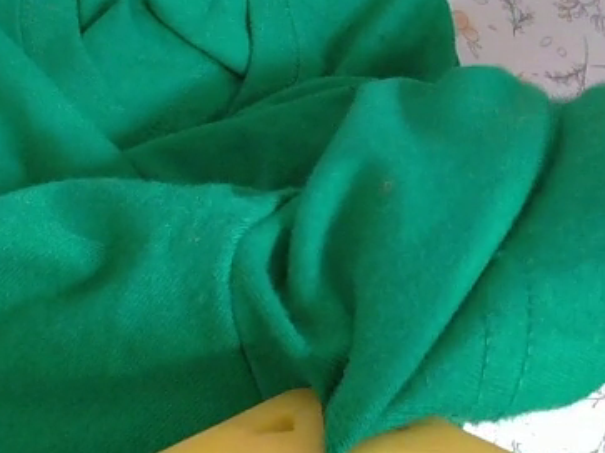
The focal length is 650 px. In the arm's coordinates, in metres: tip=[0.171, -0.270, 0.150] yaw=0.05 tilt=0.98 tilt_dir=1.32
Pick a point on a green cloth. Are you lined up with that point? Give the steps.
Green cloth: at (147, 162)
Going straight down, the gripper lands at: (329, 421)
Offset right in the image ≈ -0.020 m
Offset up in the image ≈ 0.080 m
Image right, in the arm's axes = (cos(yaw), sin(yaw)) = (cos(0.05), sin(0.05)) = (0.999, 0.050)
Image up, in the arm's axes = (-sin(yaw), cos(yaw)) = (-0.050, 0.999)
Move = offset right · image right + offset up · image up = -0.020 · (0.999, 0.050) + 0.080 · (-0.050, 0.999) = (-0.024, 0.079) m
New position = tip + move = (0.171, -0.270) + (-0.024, 0.079) = (0.147, -0.191) m
Distance to move = √((-0.024)² + 0.079²) = 0.083 m
Lined up (within 0.02 m)? 0.083 ≥ 0.02, so no
